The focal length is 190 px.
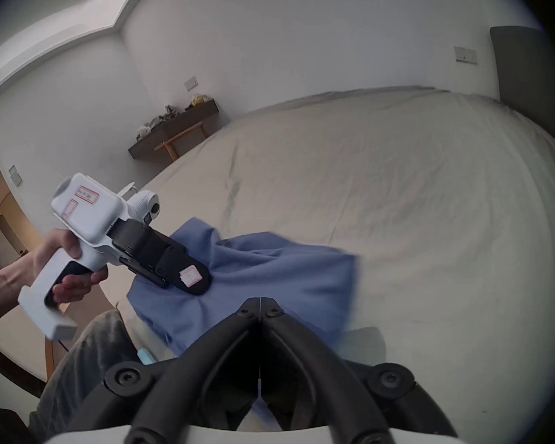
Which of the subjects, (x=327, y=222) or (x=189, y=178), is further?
(x=189, y=178)

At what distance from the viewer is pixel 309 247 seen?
22.6 cm

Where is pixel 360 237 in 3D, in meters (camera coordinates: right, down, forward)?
(0.100, 0.019, 0.217)

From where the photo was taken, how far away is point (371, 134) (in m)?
0.42

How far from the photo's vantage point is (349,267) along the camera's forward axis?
0.600 ft

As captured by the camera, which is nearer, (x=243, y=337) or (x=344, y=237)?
(x=243, y=337)

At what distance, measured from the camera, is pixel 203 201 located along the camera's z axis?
0.42m

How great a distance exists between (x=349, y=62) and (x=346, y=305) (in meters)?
1.34

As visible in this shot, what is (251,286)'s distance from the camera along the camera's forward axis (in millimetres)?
193

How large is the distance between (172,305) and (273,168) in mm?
345

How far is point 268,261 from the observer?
20.5 cm

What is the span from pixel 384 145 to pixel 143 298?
1.663 feet

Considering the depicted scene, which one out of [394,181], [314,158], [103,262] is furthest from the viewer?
[314,158]

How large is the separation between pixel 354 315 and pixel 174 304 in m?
0.19

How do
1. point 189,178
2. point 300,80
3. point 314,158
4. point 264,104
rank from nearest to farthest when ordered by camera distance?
point 314,158, point 189,178, point 300,80, point 264,104

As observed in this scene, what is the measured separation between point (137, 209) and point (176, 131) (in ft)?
4.47

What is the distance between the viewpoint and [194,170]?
63.5cm

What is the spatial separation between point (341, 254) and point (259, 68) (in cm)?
150.3

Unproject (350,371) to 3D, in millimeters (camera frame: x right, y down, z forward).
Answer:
(26, 51, 50)

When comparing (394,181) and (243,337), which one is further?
(394,181)

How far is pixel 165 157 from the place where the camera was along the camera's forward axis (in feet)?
6.54

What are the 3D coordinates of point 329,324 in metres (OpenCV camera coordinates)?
(0.046, 0.088, 0.147)

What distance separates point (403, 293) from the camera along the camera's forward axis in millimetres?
151
